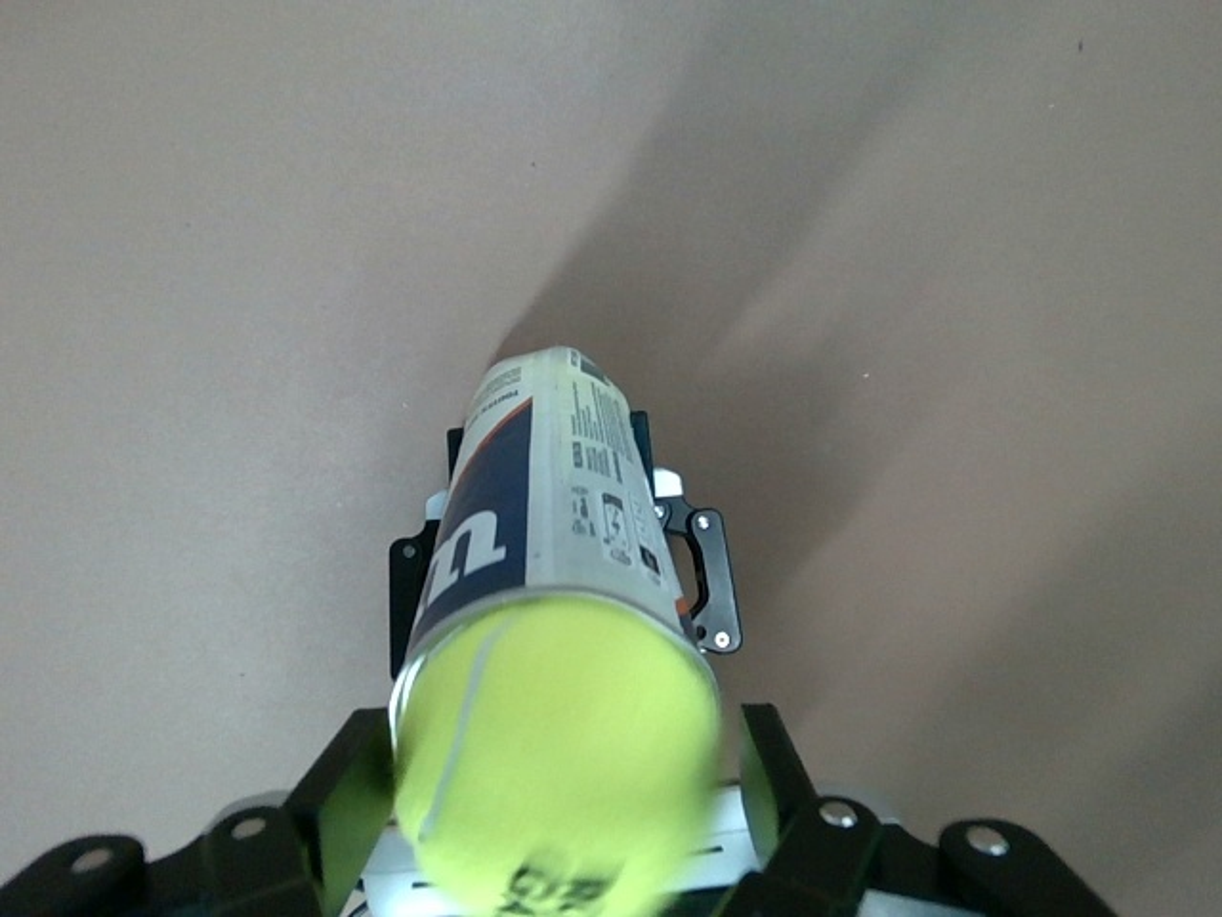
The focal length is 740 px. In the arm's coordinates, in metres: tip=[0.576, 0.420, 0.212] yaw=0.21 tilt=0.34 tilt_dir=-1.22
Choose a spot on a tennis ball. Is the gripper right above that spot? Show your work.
Tennis ball: pixel (562, 726)
Where the gripper would land: (567, 730)
Error right in the picture ≈ 0.000 m
Error up in the picture ≈ 0.028 m
Picture right, in the arm's axes = (cos(yaw), sin(yaw)) = (cos(0.21), sin(0.21)) = (0.978, 0.208)
Picture up, in the arm's axes = (-sin(yaw), cos(yaw)) = (-0.208, 0.978)
Move = error right × picture right + error up × picture up = 0.000 × (0.978, 0.208) + 0.028 × (-0.208, 0.978) = (-0.006, 0.027) m
Target = tip + move = (0.576, 0.420) + (-0.006, 0.027) = (0.570, 0.447) m
Length of the move = √((-0.006)² + 0.027²) = 0.028 m
Lined up (within 0.02 m)? 0.028 ≥ 0.02, so no
